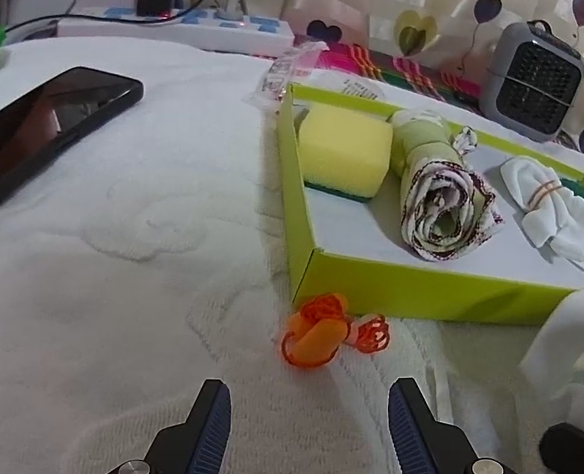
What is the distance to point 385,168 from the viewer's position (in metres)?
0.213

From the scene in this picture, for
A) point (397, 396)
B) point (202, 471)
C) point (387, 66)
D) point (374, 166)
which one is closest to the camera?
point (202, 471)

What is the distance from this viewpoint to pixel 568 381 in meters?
0.127

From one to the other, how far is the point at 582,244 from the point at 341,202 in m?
0.165

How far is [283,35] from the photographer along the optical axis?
1.346ft

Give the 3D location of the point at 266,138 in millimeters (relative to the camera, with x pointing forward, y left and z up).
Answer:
(264, 16, 63)

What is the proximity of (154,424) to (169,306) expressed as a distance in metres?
0.050

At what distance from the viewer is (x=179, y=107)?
268 mm

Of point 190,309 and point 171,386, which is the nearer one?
point 171,386

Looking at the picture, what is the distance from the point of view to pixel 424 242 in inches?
8.12

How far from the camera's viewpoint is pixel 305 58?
30.4 cm

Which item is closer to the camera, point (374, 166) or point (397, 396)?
point (397, 396)

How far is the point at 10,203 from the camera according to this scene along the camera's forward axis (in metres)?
0.179

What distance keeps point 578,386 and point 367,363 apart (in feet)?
0.282

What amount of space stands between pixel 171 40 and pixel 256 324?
341 mm

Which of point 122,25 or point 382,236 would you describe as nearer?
point 382,236

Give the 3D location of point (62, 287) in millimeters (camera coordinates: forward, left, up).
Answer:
(155, 95, -19)

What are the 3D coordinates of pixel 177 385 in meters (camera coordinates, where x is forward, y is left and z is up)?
(0.138, 0.041, -0.052)

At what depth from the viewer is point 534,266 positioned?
0.768 ft

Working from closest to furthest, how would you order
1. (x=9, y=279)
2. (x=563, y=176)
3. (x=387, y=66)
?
(x=9, y=279) < (x=563, y=176) < (x=387, y=66)

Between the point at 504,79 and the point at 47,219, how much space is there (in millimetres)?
461

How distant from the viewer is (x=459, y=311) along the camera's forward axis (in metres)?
0.179

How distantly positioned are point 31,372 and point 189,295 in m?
0.071
